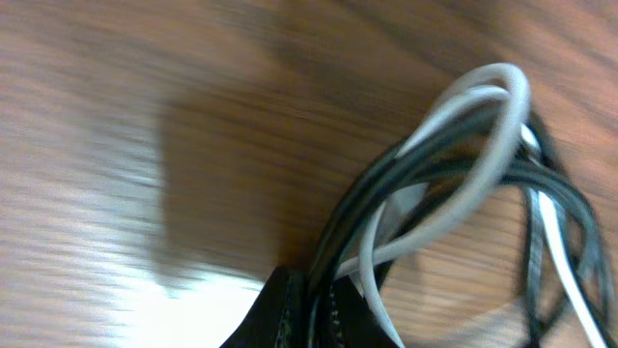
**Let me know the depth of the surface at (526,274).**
0.11 m

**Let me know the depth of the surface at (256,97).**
0.08 m

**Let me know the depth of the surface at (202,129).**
0.08 m

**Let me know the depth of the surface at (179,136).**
0.08 m

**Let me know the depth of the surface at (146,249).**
0.09 m

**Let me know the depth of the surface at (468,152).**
0.09 m

